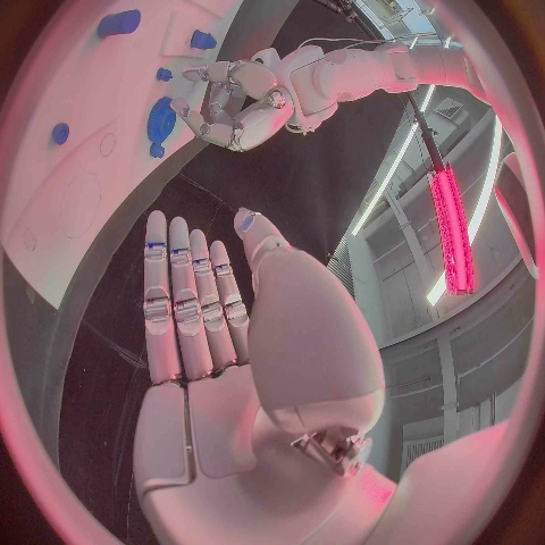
When you look at this photo, can you tell me which of the two, pixel (295, 199) or pixel (372, 259), is positioned farther away from the camera that took it? Answer in JSON.

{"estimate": "pixel (372, 259)"}

what is distance of pixel (369, 159) to the camera
Give it in meters. Round it. Answer in JSON.

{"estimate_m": 0.9}

How far apart, point to point, are pixel (372, 259) and pixel (369, 270), in meters? Round it. Answer in JSON.

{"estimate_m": 0.4}

So which is further, pixel (378, 218) or pixel (332, 241)? Answer in JSON.

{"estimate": "pixel (378, 218)"}

distance from pixel (393, 275) to pixel (369, 159), in meters? Round it. Answer in JSON.

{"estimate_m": 2.1}

What's the as-the-crow-flies distance from pixel (378, 218) to pixel (295, 199), in meters? Round it. Answer in JSON.

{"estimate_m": 2.2}

